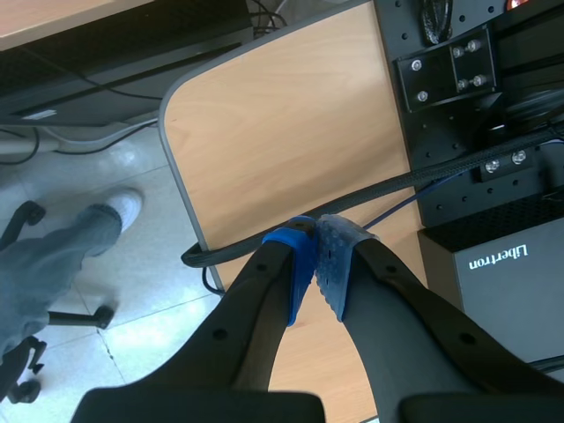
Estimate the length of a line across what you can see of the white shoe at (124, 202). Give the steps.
Real size ≈ 9.9 cm
Endpoints: (118, 191), (135, 220)
Apparent size = √((135 − 118)² + (220 − 191)²) = 34 px
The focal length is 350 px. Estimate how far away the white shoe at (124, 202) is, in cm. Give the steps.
Distance from the camera = focal length × real size / apparent size = 350 × 9.9 / 34 = 101.9 cm
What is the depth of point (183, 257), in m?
0.387
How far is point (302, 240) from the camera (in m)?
0.111
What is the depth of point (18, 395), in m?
1.114
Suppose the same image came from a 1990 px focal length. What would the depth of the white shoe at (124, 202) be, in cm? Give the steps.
Distance from the camera = focal length × real size / apparent size = 1990 × 9.9 / 34 = 579.4 cm
